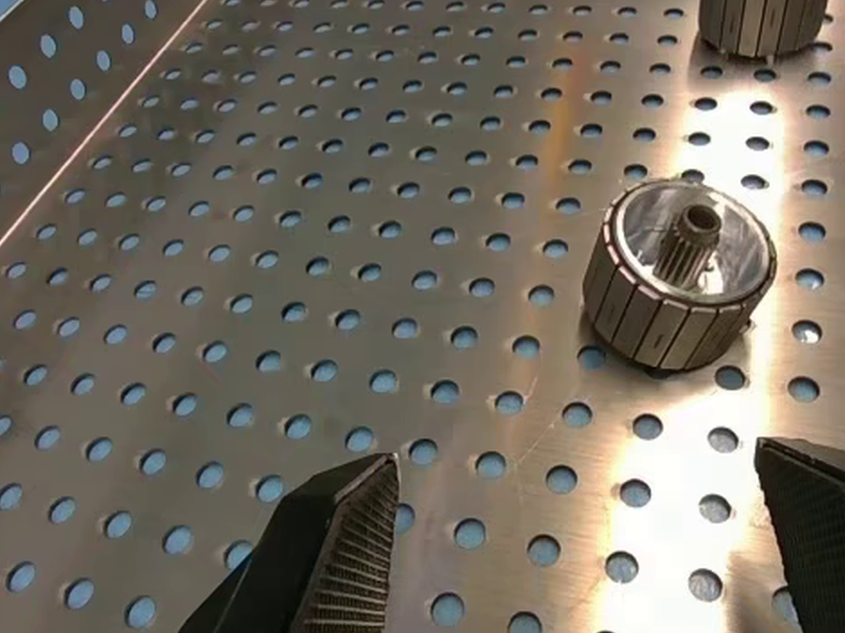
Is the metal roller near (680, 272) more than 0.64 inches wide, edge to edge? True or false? true
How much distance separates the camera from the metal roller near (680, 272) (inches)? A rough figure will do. 6
